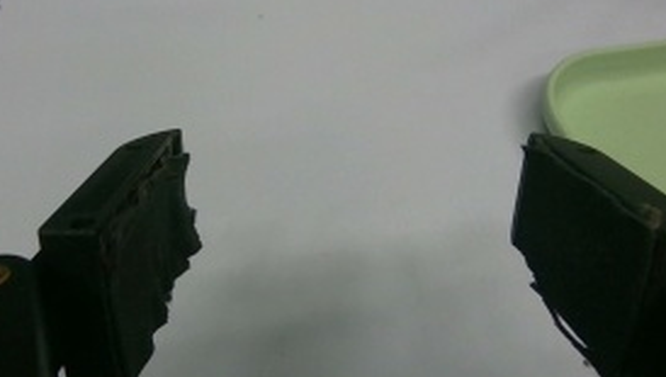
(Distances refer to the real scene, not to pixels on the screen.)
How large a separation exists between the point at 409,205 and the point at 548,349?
0.197 feet

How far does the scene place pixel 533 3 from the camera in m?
0.26

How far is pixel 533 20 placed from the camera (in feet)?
0.82

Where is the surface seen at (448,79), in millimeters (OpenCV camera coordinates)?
(49, -47, 224)

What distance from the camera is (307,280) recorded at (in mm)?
167

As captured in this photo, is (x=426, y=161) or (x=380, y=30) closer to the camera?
(x=426, y=161)

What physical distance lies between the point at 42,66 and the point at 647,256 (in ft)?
0.76

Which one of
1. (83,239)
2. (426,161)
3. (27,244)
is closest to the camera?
(83,239)

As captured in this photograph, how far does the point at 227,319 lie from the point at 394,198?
70 mm

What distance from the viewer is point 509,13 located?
253 millimetres

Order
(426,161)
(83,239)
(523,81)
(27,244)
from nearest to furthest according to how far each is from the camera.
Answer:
(83,239), (27,244), (426,161), (523,81)

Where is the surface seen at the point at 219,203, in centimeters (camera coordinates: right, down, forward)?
(-3.9, 0.5, 18.3)

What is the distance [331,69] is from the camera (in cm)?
22.5

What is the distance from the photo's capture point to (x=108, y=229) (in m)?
0.07

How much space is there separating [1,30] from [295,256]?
0.18 meters

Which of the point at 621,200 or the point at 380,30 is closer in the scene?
the point at 621,200

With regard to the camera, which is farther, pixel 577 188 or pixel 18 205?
pixel 18 205

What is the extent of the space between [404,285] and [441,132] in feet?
0.22

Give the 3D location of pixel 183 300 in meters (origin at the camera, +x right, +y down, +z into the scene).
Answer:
(-0.046, 0.034, 0.161)

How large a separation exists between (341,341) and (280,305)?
0.02 metres

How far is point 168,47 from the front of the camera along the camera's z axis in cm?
23.1

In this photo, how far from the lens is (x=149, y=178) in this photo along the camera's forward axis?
83 mm

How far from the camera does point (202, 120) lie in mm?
205
